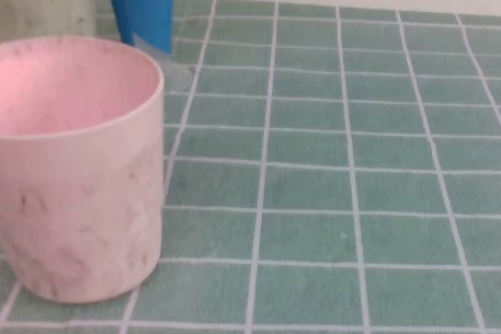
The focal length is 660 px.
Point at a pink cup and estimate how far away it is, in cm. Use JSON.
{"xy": [73, 165], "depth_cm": 22.1}
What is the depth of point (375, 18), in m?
0.542
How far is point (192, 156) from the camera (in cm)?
36.8
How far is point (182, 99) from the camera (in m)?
0.418
